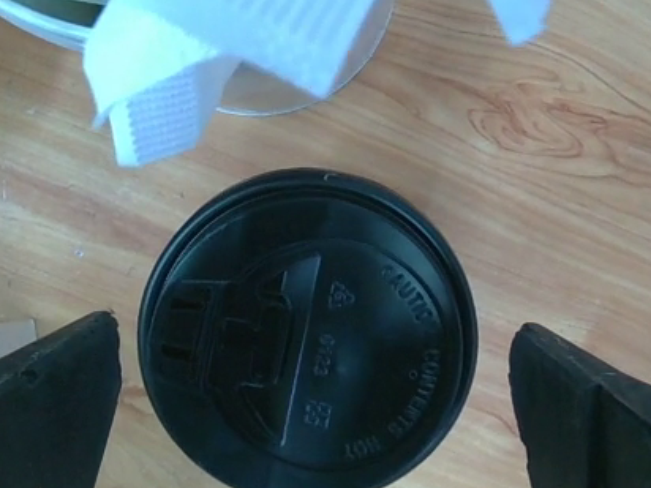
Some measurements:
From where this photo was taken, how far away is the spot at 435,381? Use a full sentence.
The distance from the camera to the spot at 435,381 is 17.0 cm.

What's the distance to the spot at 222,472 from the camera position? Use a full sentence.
From the viewpoint of this photo, the spot at 222,472 is 17.2 cm away.

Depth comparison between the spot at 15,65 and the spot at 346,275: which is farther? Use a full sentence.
Of the spot at 15,65 and the spot at 346,275, the one sitting further away is the spot at 15,65.

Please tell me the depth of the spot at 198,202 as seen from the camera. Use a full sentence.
The z-distance from the camera to the spot at 198,202 is 26.5 cm.

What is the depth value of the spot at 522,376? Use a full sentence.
Looking through the camera, the spot at 522,376 is about 13.6 cm away.

